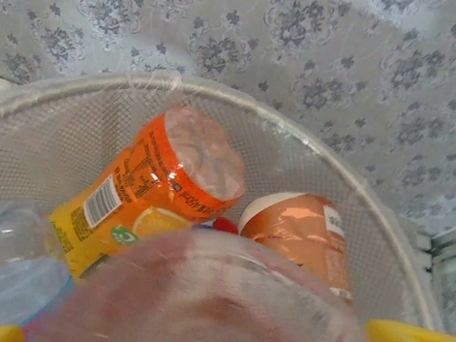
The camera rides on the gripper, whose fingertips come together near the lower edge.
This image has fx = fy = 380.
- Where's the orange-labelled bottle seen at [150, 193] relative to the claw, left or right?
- Going by the photo, left.
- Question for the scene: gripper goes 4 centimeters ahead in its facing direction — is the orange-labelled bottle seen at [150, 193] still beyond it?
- Yes
